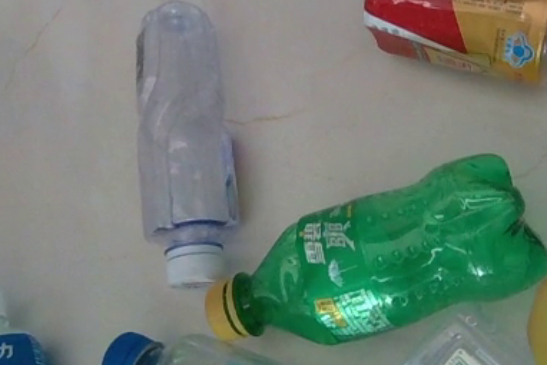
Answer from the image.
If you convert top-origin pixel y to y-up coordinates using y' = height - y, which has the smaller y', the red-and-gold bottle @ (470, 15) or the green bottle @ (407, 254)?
The green bottle

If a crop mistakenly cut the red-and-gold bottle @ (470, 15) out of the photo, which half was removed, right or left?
Right

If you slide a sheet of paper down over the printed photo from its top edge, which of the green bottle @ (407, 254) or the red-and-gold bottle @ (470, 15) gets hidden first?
The red-and-gold bottle

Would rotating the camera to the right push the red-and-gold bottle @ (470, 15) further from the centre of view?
No

